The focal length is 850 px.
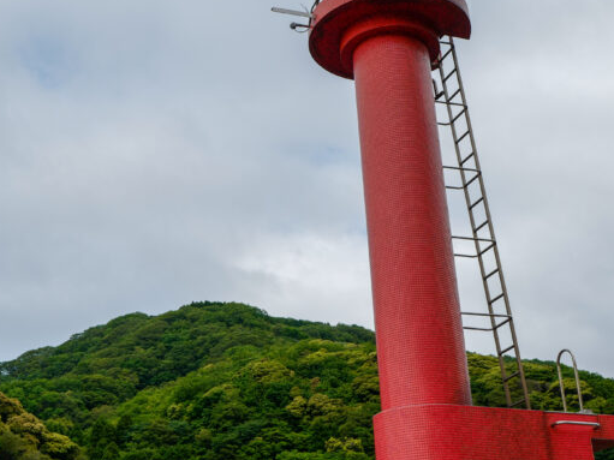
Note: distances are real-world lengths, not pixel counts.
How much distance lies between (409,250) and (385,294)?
632 mm

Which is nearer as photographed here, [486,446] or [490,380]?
[486,446]

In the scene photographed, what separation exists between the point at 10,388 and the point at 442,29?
5437cm

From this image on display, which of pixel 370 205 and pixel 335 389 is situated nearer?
pixel 370 205

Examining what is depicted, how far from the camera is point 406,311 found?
35.0ft

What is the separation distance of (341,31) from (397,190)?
2.69 meters

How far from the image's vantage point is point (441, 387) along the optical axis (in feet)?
34.1

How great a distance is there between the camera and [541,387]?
1922 inches

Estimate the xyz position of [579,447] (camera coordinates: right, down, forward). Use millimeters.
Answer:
(3203, 2564, 10715)

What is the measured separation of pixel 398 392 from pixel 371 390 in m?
49.8

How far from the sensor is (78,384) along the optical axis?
243 feet

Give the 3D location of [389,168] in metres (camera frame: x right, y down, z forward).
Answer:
(1.07, -0.81, 11.29)

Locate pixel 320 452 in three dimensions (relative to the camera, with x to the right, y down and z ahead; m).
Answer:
(0.71, 13.39, 52.84)

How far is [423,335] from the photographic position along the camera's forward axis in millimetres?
10531

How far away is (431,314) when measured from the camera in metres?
10.6

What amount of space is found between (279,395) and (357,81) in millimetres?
50861

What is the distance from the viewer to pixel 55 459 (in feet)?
117

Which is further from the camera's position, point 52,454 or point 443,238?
point 52,454

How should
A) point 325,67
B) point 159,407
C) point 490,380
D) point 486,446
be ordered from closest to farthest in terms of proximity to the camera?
point 486,446, point 325,67, point 490,380, point 159,407

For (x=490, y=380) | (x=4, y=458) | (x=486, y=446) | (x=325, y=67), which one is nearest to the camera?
(x=486, y=446)

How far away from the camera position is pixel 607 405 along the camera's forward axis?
5195 cm

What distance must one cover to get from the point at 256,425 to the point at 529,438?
4774cm

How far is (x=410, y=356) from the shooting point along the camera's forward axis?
34.5 feet
